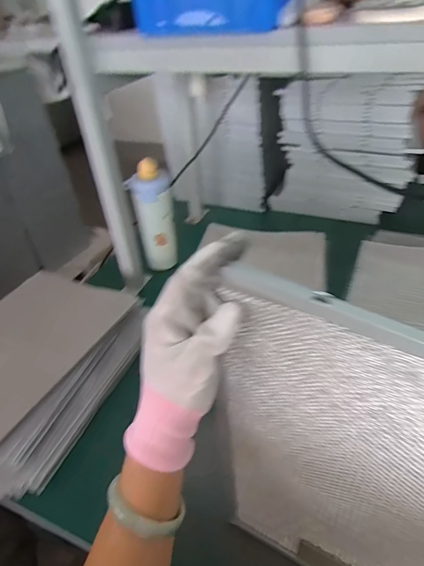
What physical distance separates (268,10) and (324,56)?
8.6cm

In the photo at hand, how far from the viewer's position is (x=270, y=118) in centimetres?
91.7

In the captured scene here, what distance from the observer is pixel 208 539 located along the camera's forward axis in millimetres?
451

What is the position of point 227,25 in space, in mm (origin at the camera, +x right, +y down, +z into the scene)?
(20, -321, 472)

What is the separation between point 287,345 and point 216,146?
31.76 inches

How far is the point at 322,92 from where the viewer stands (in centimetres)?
84.3

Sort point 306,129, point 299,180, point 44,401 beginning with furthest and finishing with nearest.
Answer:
point 299,180 → point 306,129 → point 44,401

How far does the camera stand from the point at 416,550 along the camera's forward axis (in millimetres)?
307

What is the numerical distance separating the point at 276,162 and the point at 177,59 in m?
0.337

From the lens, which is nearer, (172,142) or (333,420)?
(333,420)

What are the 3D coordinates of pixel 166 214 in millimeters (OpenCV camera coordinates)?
(-98, -147, 822)

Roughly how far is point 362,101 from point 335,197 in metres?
0.243

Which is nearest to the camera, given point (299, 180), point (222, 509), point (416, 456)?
point (416, 456)

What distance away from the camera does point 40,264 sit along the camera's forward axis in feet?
7.153

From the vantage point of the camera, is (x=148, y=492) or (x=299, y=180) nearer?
(x=148, y=492)

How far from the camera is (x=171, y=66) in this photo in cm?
87.0

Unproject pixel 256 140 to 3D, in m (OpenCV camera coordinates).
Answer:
(0.111, -0.359, 0.956)

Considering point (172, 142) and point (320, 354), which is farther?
point (172, 142)

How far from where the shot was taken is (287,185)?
1020mm

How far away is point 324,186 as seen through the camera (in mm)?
1002

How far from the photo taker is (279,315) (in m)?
0.249

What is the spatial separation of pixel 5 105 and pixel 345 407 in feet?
6.068

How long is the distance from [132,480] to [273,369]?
134 millimetres
